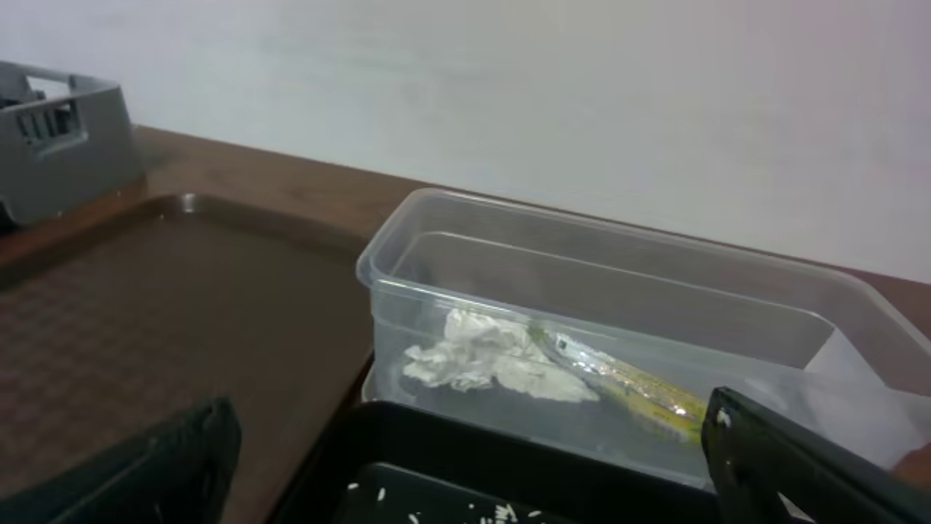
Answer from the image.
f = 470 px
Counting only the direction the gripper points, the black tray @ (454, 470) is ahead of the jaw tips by 11 centimetres.
